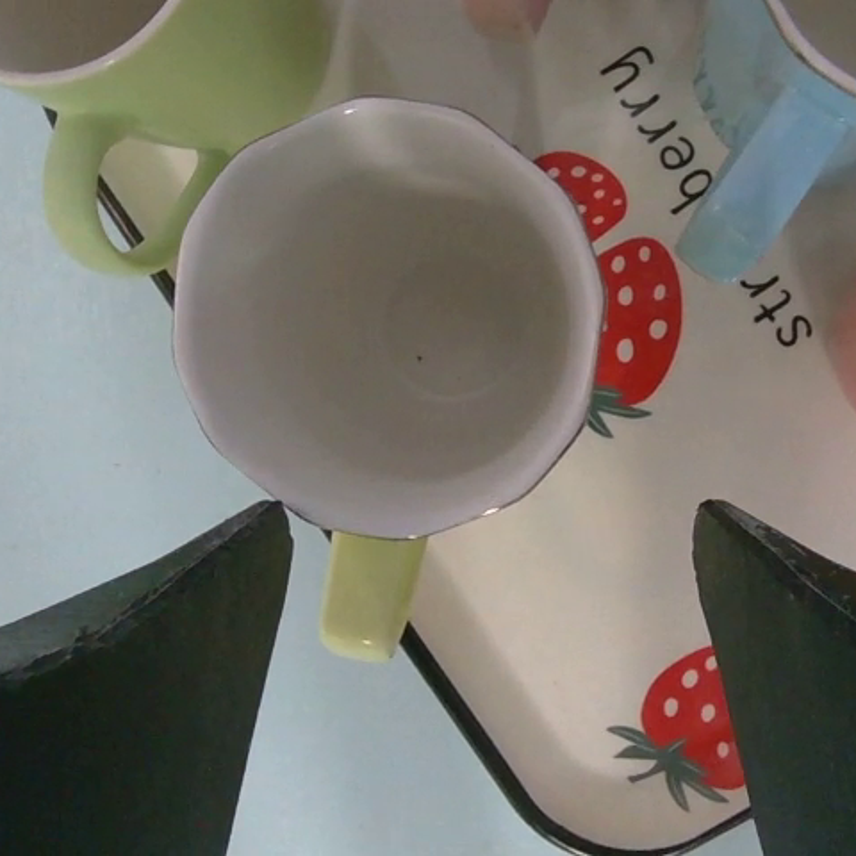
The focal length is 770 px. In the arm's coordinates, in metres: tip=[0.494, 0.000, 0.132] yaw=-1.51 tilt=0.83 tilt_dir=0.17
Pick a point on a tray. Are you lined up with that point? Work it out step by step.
Tray: at (557, 633)
Going straight down, the gripper lands at: (490, 519)
Gap right in the image: about 0.010 m
Gap up in the image: about -0.059 m
Image right, in the arm's axes = (cos(yaw), sin(yaw)) = (cos(-1.51), sin(-1.51)) = (0.061, -0.998)
Image up, in the arm's axes = (-sin(yaw), cos(yaw)) = (0.998, 0.061)
Move = gap right * image right + gap up * image up = 0.010 * (0.061, -0.998) + (-0.059) * (0.998, 0.061) = (-0.058, -0.014) m
Target = tip + move = (0.494, 0.000) + (-0.058, -0.014) = (0.436, -0.014) m
Length of the move = sqrt((-0.058)^2 + (-0.014)^2) = 0.060 m
Lined up (within 0.02 m)? 0.060 >= 0.02, so no
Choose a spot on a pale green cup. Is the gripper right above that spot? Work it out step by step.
Pale green cup: at (179, 72)
Going straight down, the gripper lands at: (490, 519)
Gap right in the image: about -0.072 m
Gap up in the image: about 0.096 m
Image right, in the arm's axes = (cos(yaw), sin(yaw)) = (cos(-1.51), sin(-1.51)) = (0.061, -0.998)
Image up, in the arm's axes = (-sin(yaw), cos(yaw)) = (0.998, 0.061)
Move = gap right * image right + gap up * image up = -0.072 * (0.061, -0.998) + 0.096 * (0.998, 0.061) = (0.091, 0.078) m
Target = tip + move = (0.494, 0.000) + (0.091, 0.078) = (0.585, 0.078) m
Length of the move = sqrt(0.091^2 + 0.078^2) = 0.120 m
Lined up (within 0.02 m)? 0.120 >= 0.02, so no
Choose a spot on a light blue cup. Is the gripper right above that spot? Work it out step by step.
Light blue cup: at (846, 84)
Going straight down, the gripper lands at: (490, 519)
Gap right in the image: about 0.063 m
Gap up in the image: about 0.079 m
Image right, in the arm's axes = (cos(yaw), sin(yaw)) = (cos(-1.51), sin(-1.51)) = (0.061, -0.998)
Image up, in the arm's axes = (-sin(yaw), cos(yaw)) = (0.998, 0.061)
Move = gap right * image right + gap up * image up = 0.063 * (0.061, -0.998) + 0.079 * (0.998, 0.061) = (0.083, -0.058) m
Target = tip + move = (0.494, 0.000) + (0.083, -0.058) = (0.577, -0.058) m
Length of the move = sqrt(0.083^2 + (-0.058)^2) = 0.101 m
Lined up (within 0.02 m)? 0.101 >= 0.02, so no
